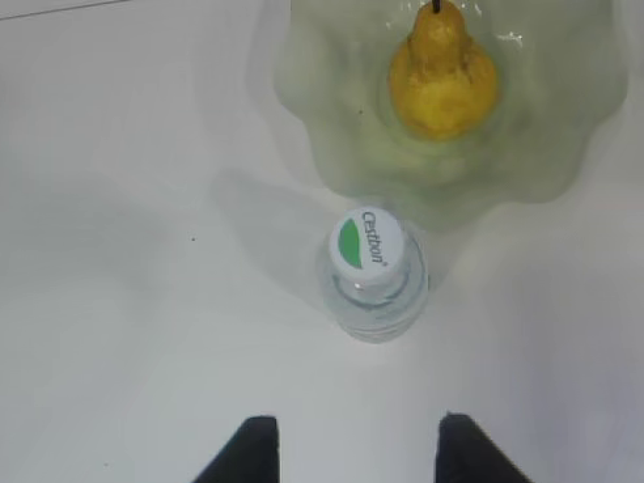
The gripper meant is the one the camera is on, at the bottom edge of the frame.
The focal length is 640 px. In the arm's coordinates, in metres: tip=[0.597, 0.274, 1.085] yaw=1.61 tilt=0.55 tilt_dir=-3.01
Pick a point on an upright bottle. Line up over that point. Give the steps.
Upright bottle: at (373, 280)
Going straight down, the gripper lands at: (375, 422)
Offset right in the picture ≈ 0.001 m
Offset up in the picture ≈ 0.061 m
Picture right, in the arm's axes = (cos(yaw), sin(yaw)) = (cos(1.61), sin(1.61)) = (-0.039, 0.999)
Picture up, in the arm's axes = (-sin(yaw), cos(yaw)) = (-0.999, -0.039)
Move = offset right * picture right + offset up * picture up = 0.001 * (-0.039, 0.999) + 0.061 * (-0.999, -0.039) = (-0.061, -0.001) m
New position = tip + move = (0.597, 0.274) + (-0.061, -0.001) = (0.536, 0.273) m
Length of the move = sqrt((-0.061)^2 + (-0.001)^2) = 0.061 m
Lined up before moving (within 0.02 m)? 0.061 >= 0.02, so no
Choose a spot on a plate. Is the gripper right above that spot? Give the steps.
Plate: at (320, 131)
Going straight down, the gripper lands at: (375, 422)
Offset right in the picture ≈ -0.037 m
Offset up in the picture ≈ 0.191 m
Picture right, in the arm's axes = (cos(yaw), sin(yaw)) = (cos(1.61), sin(1.61)) = (-0.039, 0.999)
Picture up, in the arm's axes = (-sin(yaw), cos(yaw)) = (-0.999, -0.039)
Move = offset right * picture right + offset up * picture up = -0.037 * (-0.039, 0.999) + 0.191 * (-0.999, -0.039) = (-0.189, -0.044) m
New position = tip + move = (0.597, 0.274) + (-0.189, -0.044) = (0.408, 0.230) m
Length of the move = sqrt((-0.189)^2 + (-0.044)^2) = 0.194 m
Lined up (within 0.02 m)? 0.194 >= 0.02, so no
